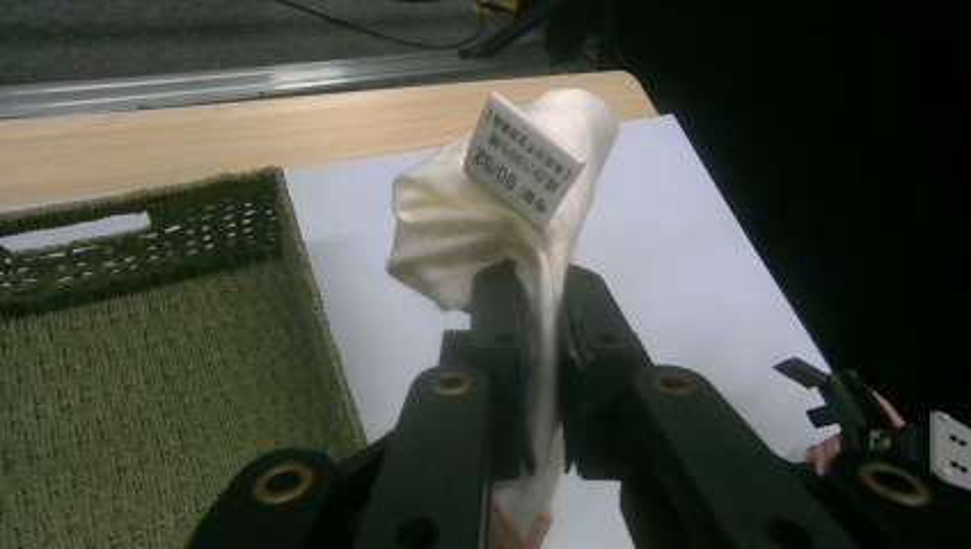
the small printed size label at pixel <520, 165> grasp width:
2.1 cm
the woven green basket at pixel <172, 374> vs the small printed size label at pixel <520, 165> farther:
the woven green basket
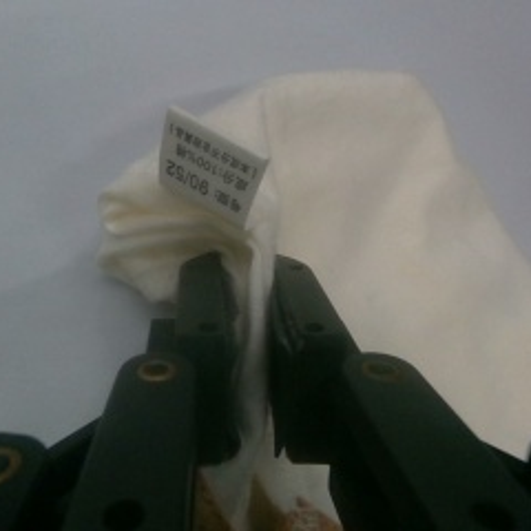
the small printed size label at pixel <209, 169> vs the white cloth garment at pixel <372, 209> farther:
the white cloth garment
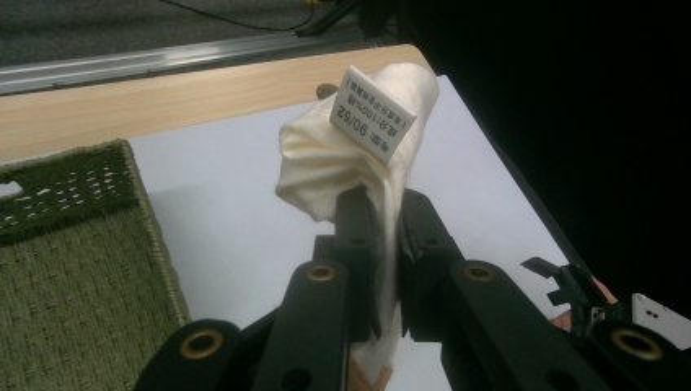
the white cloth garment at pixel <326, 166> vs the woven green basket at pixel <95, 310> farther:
the woven green basket
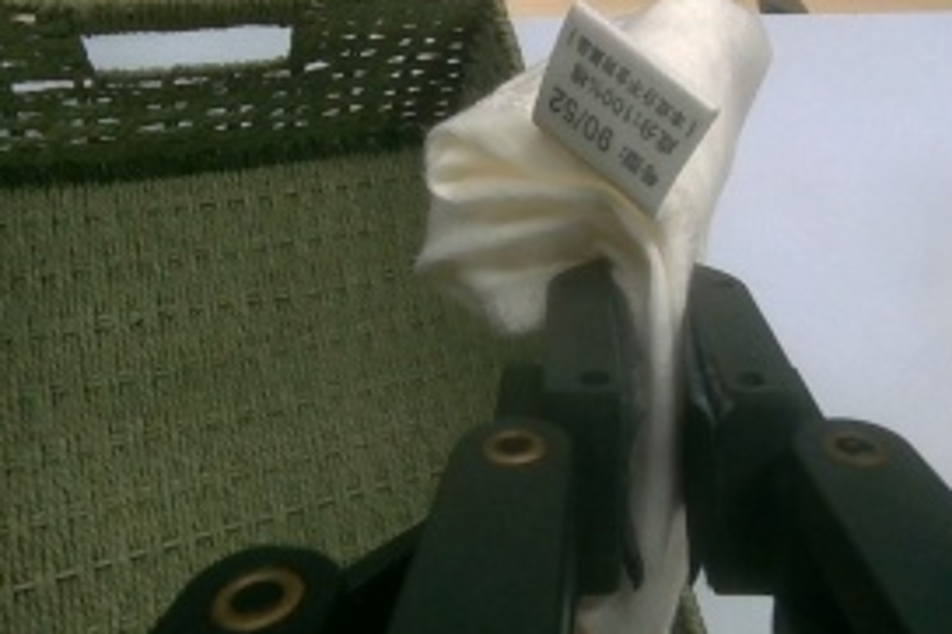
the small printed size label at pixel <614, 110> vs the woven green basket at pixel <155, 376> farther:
the woven green basket
